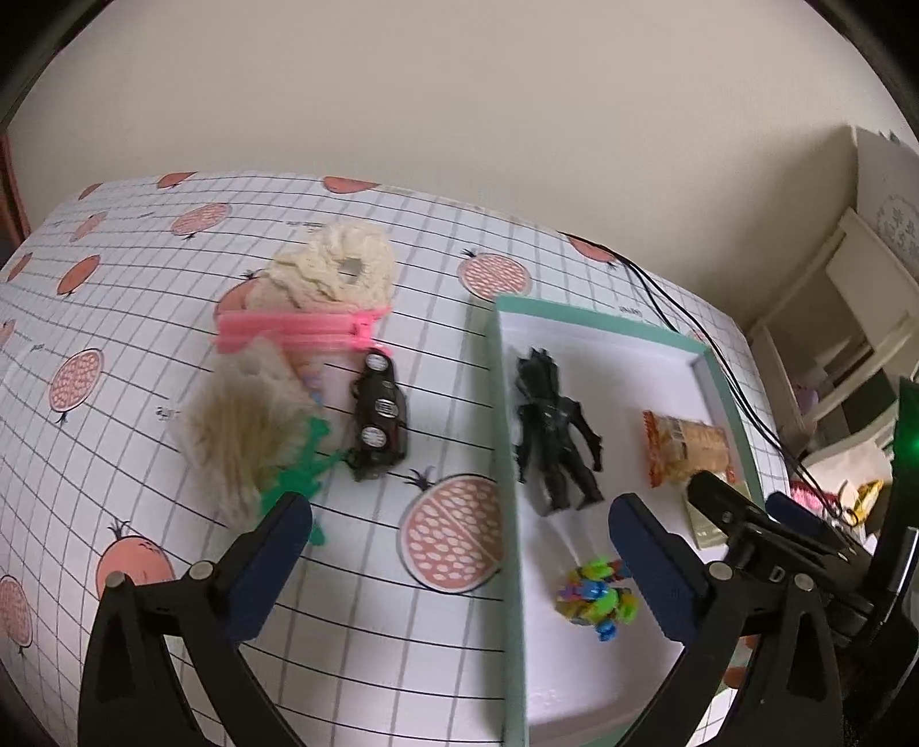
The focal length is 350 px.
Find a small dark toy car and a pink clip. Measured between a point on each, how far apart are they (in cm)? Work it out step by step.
Small dark toy car: at (381, 413), depth ≈ 17.2 cm
Pink clip: at (294, 330), depth ≈ 17.9 cm
Difference in the image plane ≈ 6.9 cm
Depth difference = 17.9 − 17.2 = 0.7 cm
Distance = √(difference in the image plane² + depth difference²) = √(6.9² + 0.7²) = 6.9 cm
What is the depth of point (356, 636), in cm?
13.9
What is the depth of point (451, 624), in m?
0.152
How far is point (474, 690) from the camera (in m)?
0.134
